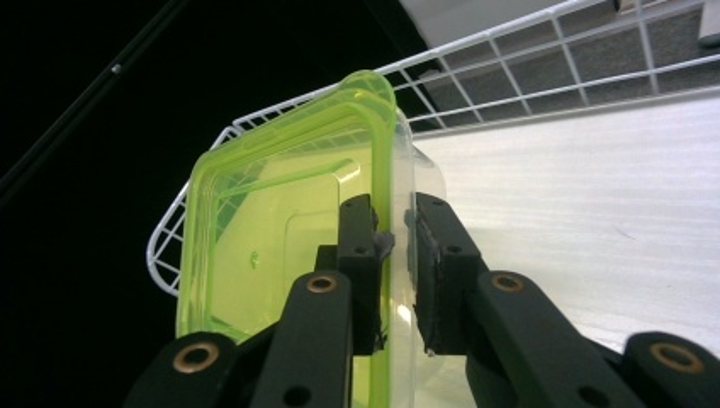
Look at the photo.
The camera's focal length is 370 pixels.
**Question:** Camera-to-spot at (405, 34) range?
**Answer:** 162.9 centimetres

**Question:** Who's closer to the camera, the spot at (123, 362) or the spot at (321, 305)?
**Answer:** The spot at (321, 305)

**Question:** I need the actual distance from the spot at (719, 186) to the spot at (240, 46), not the on-screen one.
**Answer:** 134.0 centimetres

